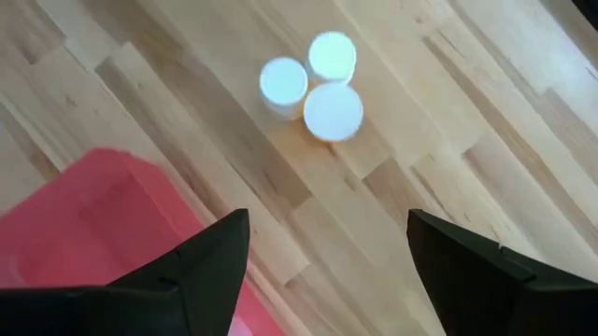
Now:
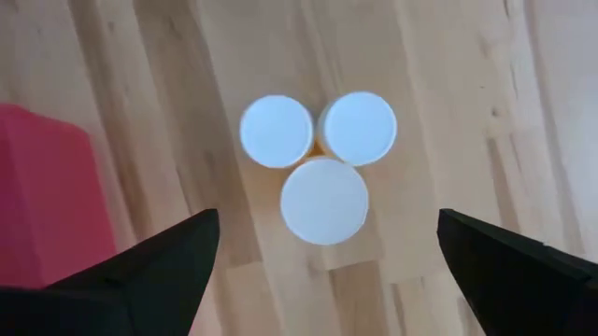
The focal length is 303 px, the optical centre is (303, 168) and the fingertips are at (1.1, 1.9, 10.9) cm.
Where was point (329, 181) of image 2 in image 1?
[330, 96]
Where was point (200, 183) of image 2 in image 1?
[245, 160]
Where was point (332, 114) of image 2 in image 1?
[312, 54]
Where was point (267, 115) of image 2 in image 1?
[275, 72]
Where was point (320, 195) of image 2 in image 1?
[329, 107]
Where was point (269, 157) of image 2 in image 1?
[287, 97]
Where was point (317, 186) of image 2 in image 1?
[324, 102]
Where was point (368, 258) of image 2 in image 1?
[384, 156]
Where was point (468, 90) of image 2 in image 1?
[393, 13]
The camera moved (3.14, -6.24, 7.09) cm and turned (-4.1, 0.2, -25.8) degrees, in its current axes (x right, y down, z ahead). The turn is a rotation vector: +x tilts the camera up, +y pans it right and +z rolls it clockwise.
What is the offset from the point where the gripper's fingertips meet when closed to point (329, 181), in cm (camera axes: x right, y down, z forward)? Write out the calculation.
Same point in image 1: (330, 96)
Lens distortion: small
Corrected for the turn = (330, 96) rotated by (4.1, -0.2, 25.8) degrees = (363, 93)
Parallax in y = 93 - 181 = -88 px
Pixels from centre = 93 - 168 = -75 px
Depth = (focal length * move down - pixels from centre * move ahead) / parallax = (303 * (-6.24) - (-75) * 7.09) / (-88) = (-1890.72 - (-531.75)) / (-88) = -1358.97 / (-88) = 15.4 cm
Right of the camera = (x - centre x) * depth / focal length = (329 - 303) * 15.4 / 303 = 1.3 cm
Down from the camera = (y - centre y) * depth / focal length = (181 - 168) * 15.4 / 303 = 0.7 cm
Offset = (right, down, depth) - fingertips = (1.3, 0.7, 15.4) - (1.1, 1.9, 10.9) = (0.2, -1.2, 4.5) cm
Between the fingers? no
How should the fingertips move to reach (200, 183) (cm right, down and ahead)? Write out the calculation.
Same point in image 1: (245, 160)
Lens distortion: small
Corrected for the turn = (245, 160) rotated by (4.1, -0.2, 25.8) degrees = (258, 114)
Parallax in y = 114 - 183 = -69 px
Pixels from centre = 114 - 168 = -54 px
Depth = (focal length * move down - pixels from centre * move ahead) / parallax = (303 * (-6.24) - (-54) * 7.09) / (-69) = (-1890.72 - (-382.86)) / (-69) = -1507.86 / (-69) = 21.9 cm
Right of the camera = (x - centre x) * depth / focal length = (200 - 303) * 21.9 / 303 = -7.4 cm
Down from the camera = (y - centre y) * depth / focal length = (183 - 168) * 21.9 / 303 = 1.1 cm
Offset = (right, down, depth) - fingertips = (-7.4, 1.1, 21.9) - (1.1, 1.9, 10.9) = (-8.5, -0.8, 11.0) cm
Between the fingers? no
